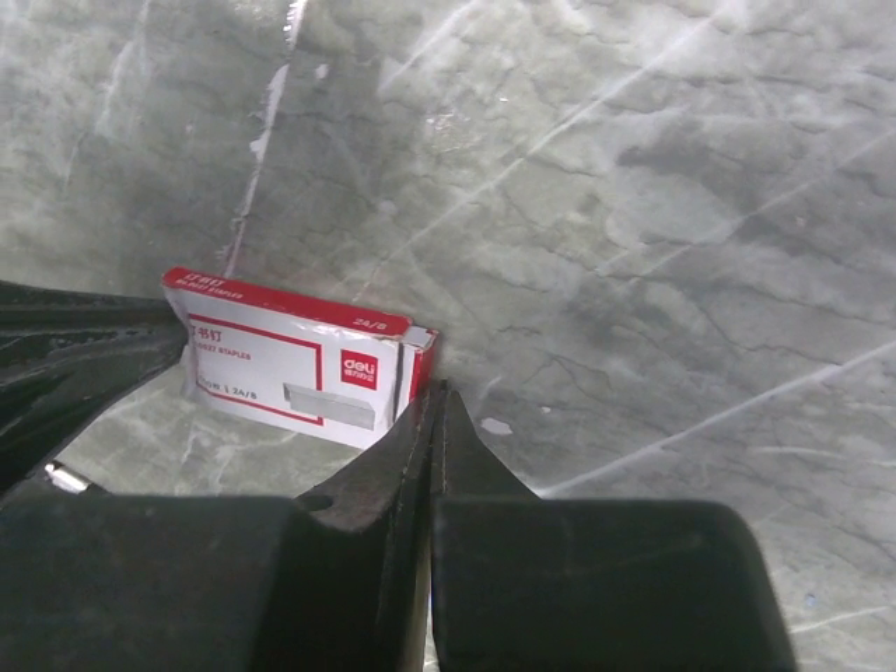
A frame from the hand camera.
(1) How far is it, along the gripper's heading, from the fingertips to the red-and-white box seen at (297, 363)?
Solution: About 0.5cm
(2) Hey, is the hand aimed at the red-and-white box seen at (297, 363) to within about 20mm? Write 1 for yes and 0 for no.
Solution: 0
